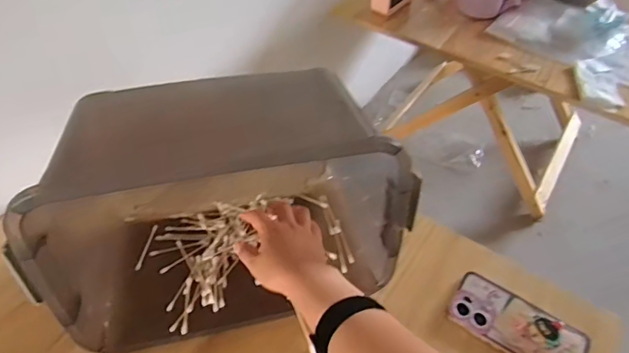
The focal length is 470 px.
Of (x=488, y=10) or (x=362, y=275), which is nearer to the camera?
(x=362, y=275)

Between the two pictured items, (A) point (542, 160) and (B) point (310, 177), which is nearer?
(B) point (310, 177)

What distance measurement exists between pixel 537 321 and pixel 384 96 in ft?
4.569

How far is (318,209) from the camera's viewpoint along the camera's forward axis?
0.690 meters

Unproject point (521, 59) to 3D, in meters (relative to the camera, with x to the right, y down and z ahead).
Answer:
(0.491, -0.277, 1.057)

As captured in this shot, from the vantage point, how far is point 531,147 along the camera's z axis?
1666mm

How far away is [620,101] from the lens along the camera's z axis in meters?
0.923

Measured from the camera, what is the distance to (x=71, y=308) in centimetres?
49.7

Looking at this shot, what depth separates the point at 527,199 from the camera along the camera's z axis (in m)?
1.412

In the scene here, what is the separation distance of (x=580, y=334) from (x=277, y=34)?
79.5cm

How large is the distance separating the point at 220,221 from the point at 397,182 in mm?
284

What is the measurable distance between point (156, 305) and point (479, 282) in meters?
0.409

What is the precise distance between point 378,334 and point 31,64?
67.5 cm

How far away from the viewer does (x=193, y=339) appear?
0.559 meters

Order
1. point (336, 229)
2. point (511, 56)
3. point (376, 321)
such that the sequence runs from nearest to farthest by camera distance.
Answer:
1. point (376, 321)
2. point (336, 229)
3. point (511, 56)

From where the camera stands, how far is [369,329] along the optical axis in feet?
1.229

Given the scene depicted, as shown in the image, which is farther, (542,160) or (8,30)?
(542,160)

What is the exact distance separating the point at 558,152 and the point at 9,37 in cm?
152.2

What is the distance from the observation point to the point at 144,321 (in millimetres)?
568

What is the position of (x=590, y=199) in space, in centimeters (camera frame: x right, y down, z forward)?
(93.4, 7.5, 151.7)

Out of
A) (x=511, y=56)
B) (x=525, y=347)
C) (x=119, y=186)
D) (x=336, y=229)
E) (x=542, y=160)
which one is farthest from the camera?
(x=542, y=160)

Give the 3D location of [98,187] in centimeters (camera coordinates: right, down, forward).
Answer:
(-19.9, 0.9, 45.0)

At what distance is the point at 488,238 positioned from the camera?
1641 mm
